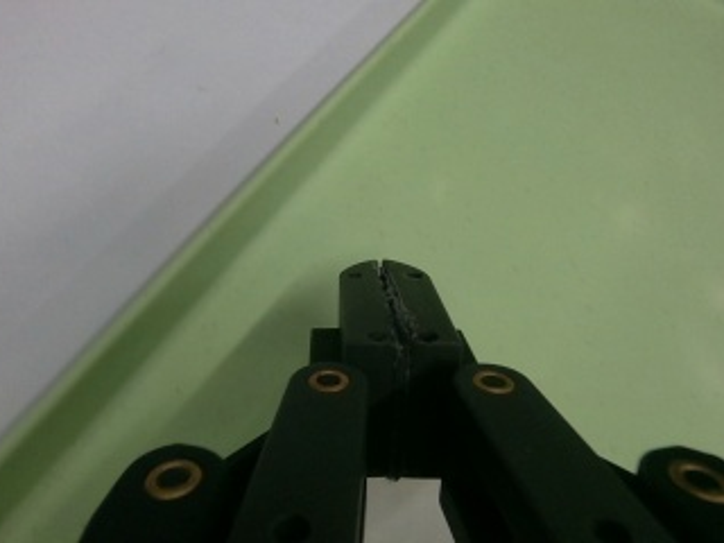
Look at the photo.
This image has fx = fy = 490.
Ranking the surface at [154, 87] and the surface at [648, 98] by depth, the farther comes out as the surface at [648, 98].
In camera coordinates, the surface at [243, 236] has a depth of 119 mm.
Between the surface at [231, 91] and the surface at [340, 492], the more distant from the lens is the surface at [231, 91].
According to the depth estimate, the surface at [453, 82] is 161 mm from the camera.
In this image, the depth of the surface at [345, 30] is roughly 165 mm.
